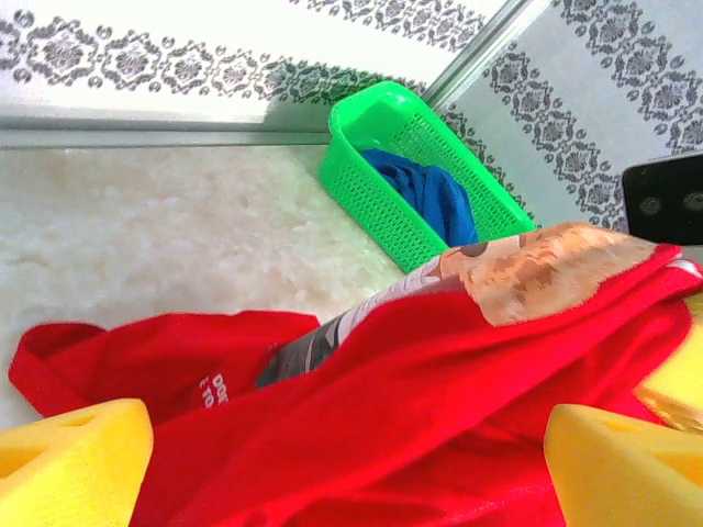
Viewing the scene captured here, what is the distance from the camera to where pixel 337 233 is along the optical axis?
0.579 metres

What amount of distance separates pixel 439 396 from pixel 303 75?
20.91 inches

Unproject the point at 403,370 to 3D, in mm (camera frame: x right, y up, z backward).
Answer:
(20, -35, -148)

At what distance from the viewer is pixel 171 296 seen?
40.3 centimetres

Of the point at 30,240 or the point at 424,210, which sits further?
the point at 424,210

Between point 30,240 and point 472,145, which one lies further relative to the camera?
point 472,145

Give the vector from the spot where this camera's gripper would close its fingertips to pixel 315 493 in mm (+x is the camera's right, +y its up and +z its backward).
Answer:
(-10, -41, -50)

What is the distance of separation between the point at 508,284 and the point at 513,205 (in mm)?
605

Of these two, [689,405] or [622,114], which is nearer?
[689,405]

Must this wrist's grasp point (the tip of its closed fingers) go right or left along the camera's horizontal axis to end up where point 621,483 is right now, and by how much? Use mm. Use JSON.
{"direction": "right", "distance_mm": 45}

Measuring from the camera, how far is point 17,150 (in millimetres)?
387

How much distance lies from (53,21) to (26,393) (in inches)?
11.72

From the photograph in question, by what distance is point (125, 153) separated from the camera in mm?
451

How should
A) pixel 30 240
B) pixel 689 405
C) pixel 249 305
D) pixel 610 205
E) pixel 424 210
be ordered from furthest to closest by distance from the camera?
pixel 610 205
pixel 424 210
pixel 249 305
pixel 30 240
pixel 689 405

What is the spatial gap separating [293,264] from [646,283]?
1.306ft

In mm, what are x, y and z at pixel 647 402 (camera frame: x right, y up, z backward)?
(102, -45, -143)

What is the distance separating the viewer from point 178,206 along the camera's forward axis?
0.456m

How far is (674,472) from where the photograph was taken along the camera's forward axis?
6.4 cm

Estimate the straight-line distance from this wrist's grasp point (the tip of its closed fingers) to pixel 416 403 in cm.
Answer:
5.3

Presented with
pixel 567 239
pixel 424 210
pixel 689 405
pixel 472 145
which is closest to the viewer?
pixel 689 405

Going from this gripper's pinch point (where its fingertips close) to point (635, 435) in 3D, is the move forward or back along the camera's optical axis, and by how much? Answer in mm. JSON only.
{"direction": "back", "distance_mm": 18}

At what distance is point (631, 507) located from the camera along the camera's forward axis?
6.8cm

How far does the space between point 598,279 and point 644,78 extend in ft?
1.935

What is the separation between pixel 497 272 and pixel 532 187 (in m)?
0.616

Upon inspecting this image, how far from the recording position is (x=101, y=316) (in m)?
0.360

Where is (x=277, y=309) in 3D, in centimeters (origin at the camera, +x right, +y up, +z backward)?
(-7.1, -4.5, -46.3)

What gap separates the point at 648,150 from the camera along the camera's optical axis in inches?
23.20
